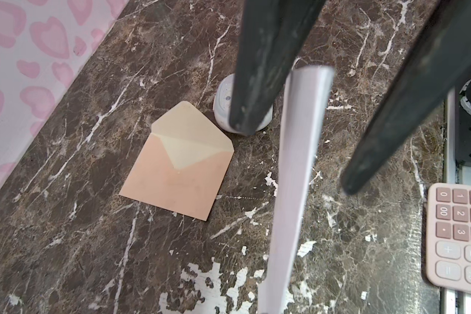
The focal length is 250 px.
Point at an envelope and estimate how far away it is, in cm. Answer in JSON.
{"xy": [175, 177], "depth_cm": 40.0}
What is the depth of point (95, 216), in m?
0.396
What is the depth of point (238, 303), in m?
0.313
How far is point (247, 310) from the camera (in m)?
0.308
